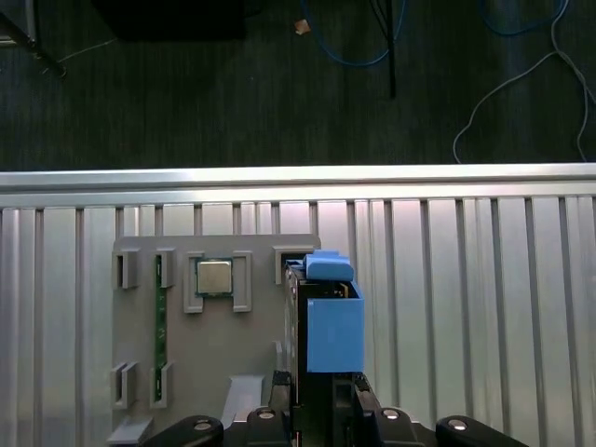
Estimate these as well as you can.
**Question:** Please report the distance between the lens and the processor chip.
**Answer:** 35.3 centimetres

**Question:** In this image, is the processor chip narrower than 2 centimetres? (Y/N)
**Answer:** N

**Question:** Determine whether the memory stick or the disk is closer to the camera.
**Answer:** the disk

